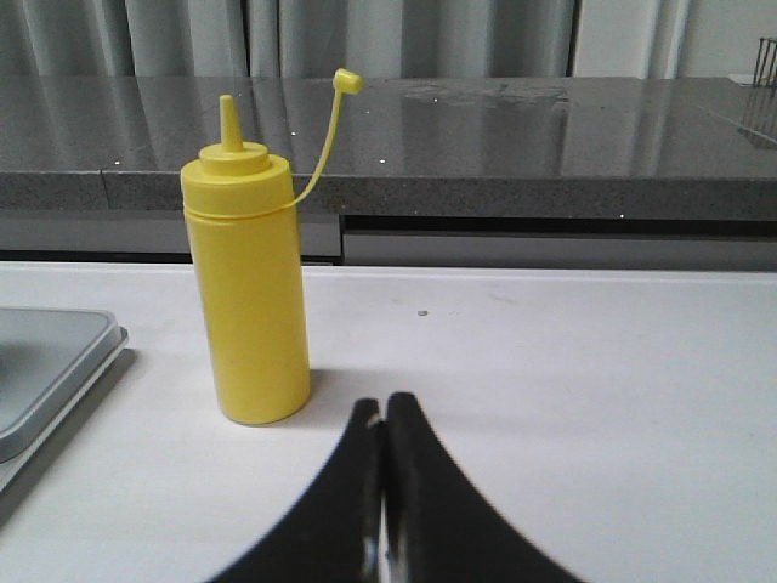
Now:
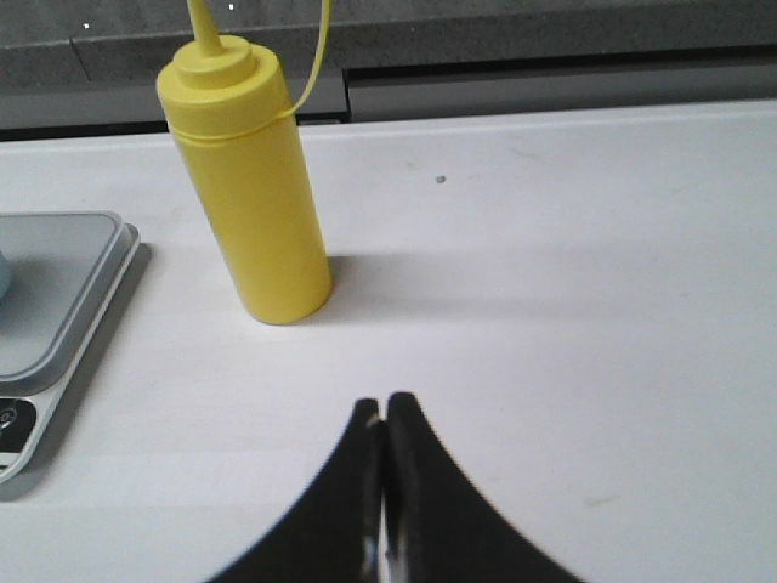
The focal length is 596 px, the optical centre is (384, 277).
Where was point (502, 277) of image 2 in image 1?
[478, 396]
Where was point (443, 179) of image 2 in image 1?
[425, 313]
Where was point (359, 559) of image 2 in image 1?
on the gripper
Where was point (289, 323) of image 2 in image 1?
[262, 425]
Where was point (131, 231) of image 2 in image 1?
[122, 331]
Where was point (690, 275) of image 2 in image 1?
[660, 405]
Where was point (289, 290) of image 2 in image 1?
[269, 385]
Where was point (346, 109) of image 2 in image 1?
[339, 254]
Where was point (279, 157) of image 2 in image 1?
[278, 244]
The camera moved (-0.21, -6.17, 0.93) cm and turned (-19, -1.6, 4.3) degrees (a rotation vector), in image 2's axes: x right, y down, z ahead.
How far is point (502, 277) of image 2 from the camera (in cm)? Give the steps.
Same point in image 1: (478, 396)
Lens distortion: small
Corrected for the turn = (478, 396) rotated by (19, 1.6, -4.3) degrees = (496, 189)
Disparity in y = 189 - 277 = -88 px
Pixels from centre = 189 - 277 = -88 px
Depth = (focal length × move down - pixels from centre × move ahead) / disparity = (596 × (-6.17) - (-88) × 0.93) / (-88) = (-3677.32 - (-81.84)) / (-88) = -3595.48 / (-88) = 40.9 cm
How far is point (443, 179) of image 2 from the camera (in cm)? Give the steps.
Same point in image 1: (425, 313)
Lens distortion: small
Corrected for the turn = (425, 313) rotated by (19, 1.6, -4.3) degrees = (439, 107)
Disparity in y = 107 - 179 = -72 px
Pixels from centre = 107 - 277 = -170 px
Depth = (focal length × move down - pixels from centre × move ahead) / disparity = (596 × (-6.17) - (-170) × 0.93) / (-72) = (-3677.32 - (-158.1)) / (-72) = -3519.22 / (-72) = 48.9 cm
